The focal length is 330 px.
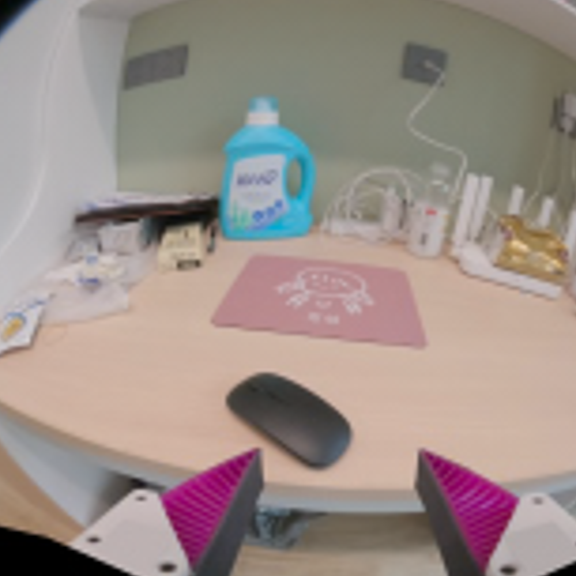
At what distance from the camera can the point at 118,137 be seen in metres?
0.682

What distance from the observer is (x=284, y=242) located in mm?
626

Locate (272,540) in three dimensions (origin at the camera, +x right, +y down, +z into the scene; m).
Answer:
(-0.072, 0.697, 0.728)

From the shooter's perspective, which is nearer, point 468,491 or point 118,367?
point 468,491

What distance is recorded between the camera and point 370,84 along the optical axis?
1.884 ft

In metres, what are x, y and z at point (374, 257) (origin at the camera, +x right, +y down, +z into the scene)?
(0.154, -0.057, 0.580)

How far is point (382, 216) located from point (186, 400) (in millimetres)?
524

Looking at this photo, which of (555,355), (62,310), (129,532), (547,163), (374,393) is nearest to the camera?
(129,532)

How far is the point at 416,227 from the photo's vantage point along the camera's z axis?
0.576 m

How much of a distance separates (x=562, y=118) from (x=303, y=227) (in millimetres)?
687

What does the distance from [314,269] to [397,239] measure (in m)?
0.239

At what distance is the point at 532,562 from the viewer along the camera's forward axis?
0.139 feet

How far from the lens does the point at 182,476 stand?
226 mm

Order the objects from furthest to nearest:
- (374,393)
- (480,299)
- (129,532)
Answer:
(480,299), (374,393), (129,532)

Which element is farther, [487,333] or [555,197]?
[555,197]

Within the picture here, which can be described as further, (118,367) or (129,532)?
(118,367)

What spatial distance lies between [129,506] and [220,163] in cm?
71.6

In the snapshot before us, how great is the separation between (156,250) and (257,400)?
0.422 metres

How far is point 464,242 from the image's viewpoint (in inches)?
22.83

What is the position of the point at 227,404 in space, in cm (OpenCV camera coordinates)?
(-5.4, 9.7, 26.6)

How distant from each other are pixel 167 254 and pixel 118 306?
0.436 ft

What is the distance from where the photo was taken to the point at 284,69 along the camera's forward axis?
582 millimetres

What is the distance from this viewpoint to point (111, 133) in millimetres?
658
